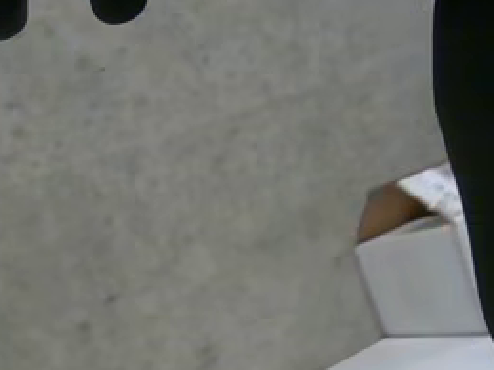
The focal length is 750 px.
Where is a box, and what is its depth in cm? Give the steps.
Position in the image: (412, 241)
Opposite edges: (400, 181), (429, 334)
Apparent size = sqrt((429 - 400)^2 + (334 - 181)^2) = 156 px
Actual size ≈ 16.9 cm
Depth = focal length * actual size / apparent size = 750 * 16.9 / 156 = 81.2 cm
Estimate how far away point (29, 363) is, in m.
0.722
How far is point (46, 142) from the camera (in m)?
0.744
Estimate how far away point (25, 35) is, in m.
0.745
